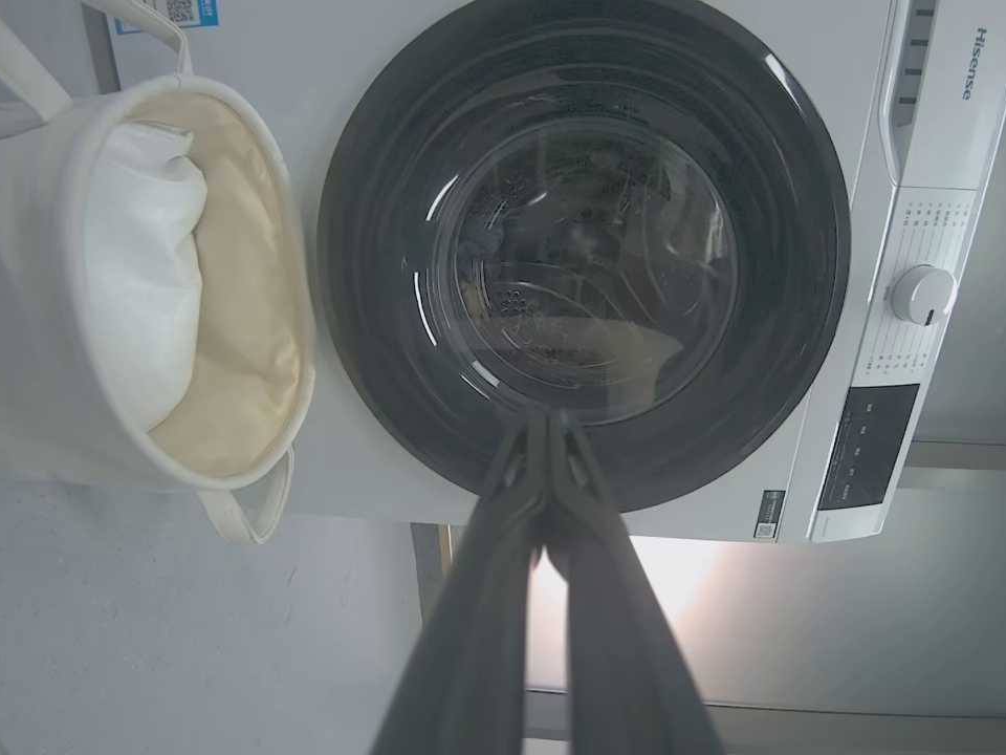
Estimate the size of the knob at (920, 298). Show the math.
Real size: about 5.0 cm
Opposite edges: (913, 322), (932, 266)
Size in the image = sqrt((932 - 913)^2 + (322 - 266)^2) = 59 px
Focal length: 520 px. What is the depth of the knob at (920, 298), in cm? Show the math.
Distance from the camera = focal length * real size / size in the image = 520 * 5.0 / 59 = 44.1 cm
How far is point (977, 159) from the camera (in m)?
0.413
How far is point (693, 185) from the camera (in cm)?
46.6
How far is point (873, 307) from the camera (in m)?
0.466
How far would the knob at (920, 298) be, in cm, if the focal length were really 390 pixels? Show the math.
Distance from the camera = focal length * real size / size in the image = 390 * 5.0 / 59 = 33.1 cm
